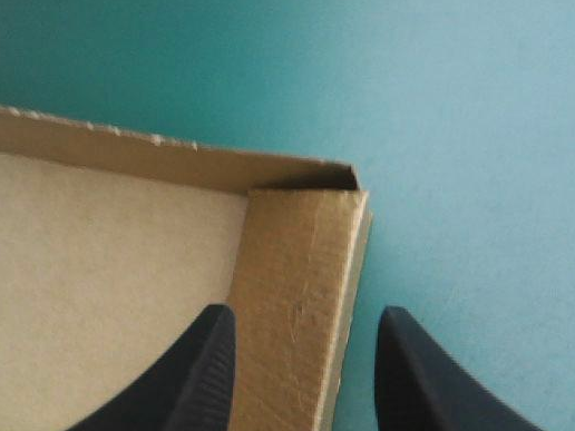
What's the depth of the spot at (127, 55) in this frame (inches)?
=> Roughly 14.1 in.
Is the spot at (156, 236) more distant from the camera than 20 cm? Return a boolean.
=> True
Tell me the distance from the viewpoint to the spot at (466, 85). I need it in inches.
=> Estimated at 12.6 in.
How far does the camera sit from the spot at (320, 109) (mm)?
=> The spot at (320, 109) sits about 331 mm away.
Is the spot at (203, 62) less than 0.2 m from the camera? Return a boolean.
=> False
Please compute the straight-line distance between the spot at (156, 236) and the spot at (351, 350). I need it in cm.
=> It's about 13.2 cm.
